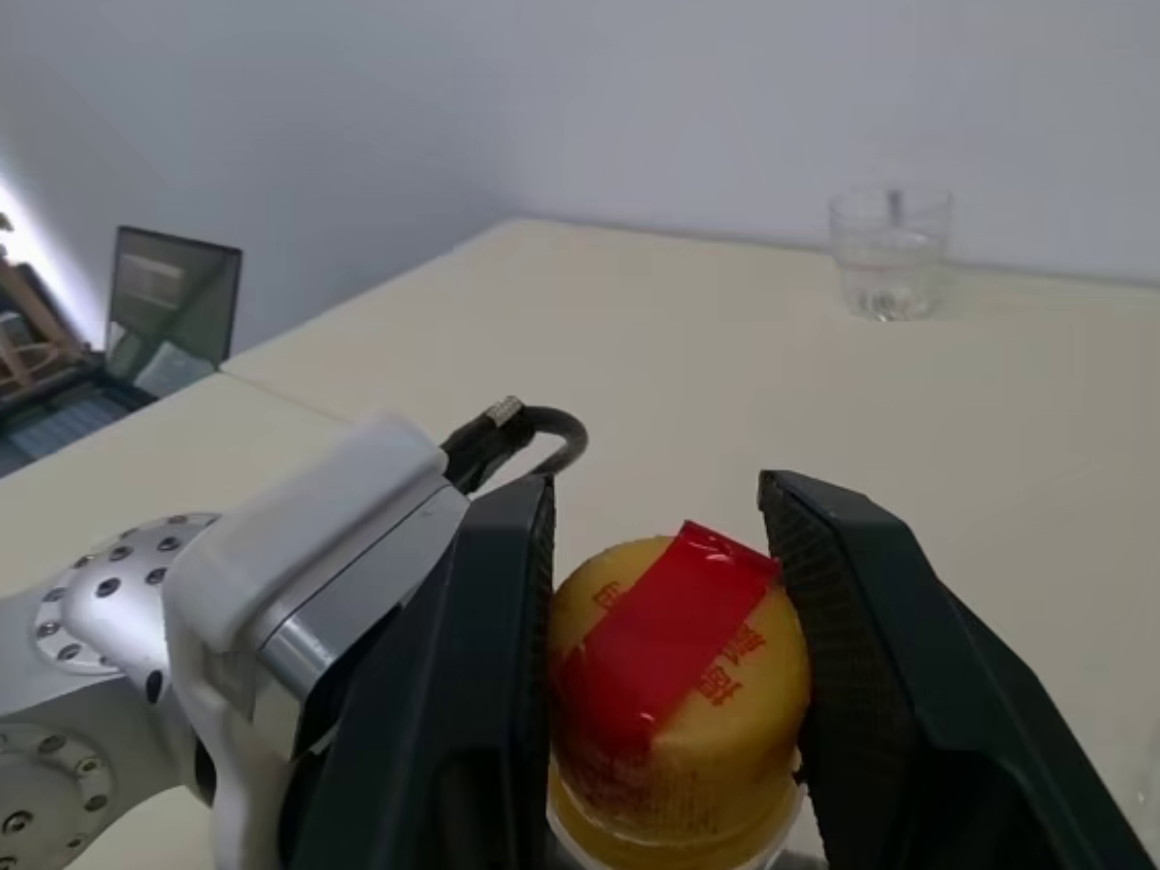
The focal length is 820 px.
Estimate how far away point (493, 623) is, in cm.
6.5
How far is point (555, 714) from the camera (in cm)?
8.1
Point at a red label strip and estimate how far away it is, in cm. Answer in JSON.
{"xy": [633, 668], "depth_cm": 7.9}
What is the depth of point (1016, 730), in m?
0.061
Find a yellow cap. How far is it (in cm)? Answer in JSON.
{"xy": [683, 813], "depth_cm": 8.0}
